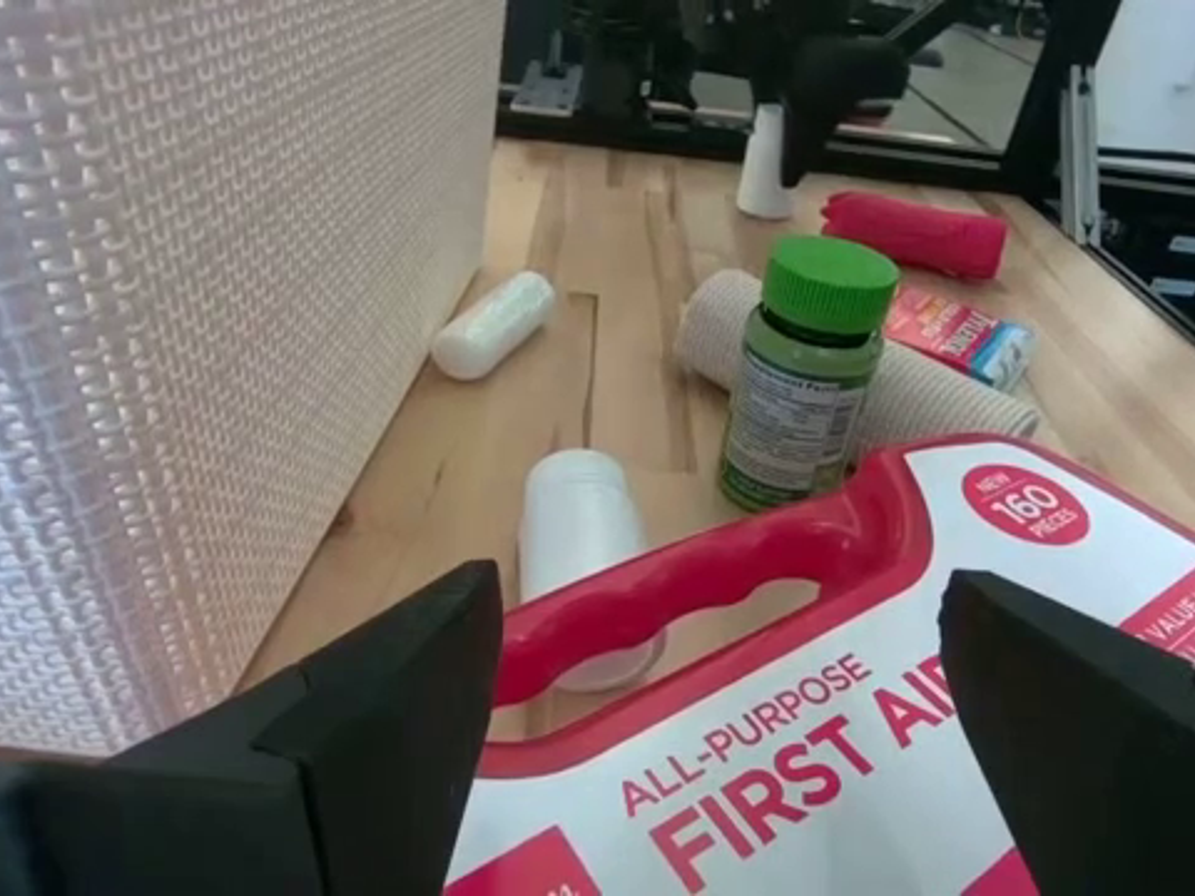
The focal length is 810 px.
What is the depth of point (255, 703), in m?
0.067
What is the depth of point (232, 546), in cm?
23.0
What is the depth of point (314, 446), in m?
0.284
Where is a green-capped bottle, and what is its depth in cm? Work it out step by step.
Pixel: (810, 344)
Edges: (743, 362), (864, 390)
Span in the image = √((864 − 743)² + (390 − 362)²) = 124 px
Real span ≈ 5.1 cm
Depth = focal length × real span ÷ span in the image = 810 × 5.1 ÷ 124 = 33.3 cm
